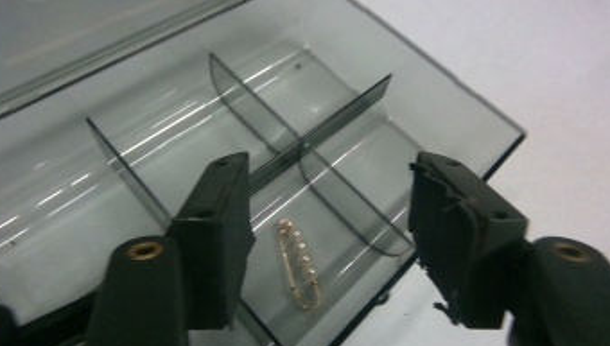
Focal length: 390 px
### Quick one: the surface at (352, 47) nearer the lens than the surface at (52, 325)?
No.

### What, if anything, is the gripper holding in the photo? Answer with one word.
Nothing

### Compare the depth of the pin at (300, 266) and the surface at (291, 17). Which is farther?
Depth comparison of the pin at (300, 266) and the surface at (291, 17): the farther is the surface at (291, 17).

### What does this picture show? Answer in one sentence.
A clear, divided tray on a pale surface has a gold-coloured pin with a row of beads in one compartment, with black gripper fingers in the foreground.

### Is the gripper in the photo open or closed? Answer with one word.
Open

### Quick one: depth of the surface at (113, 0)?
The surface at (113, 0) is at a depth of 212 mm.

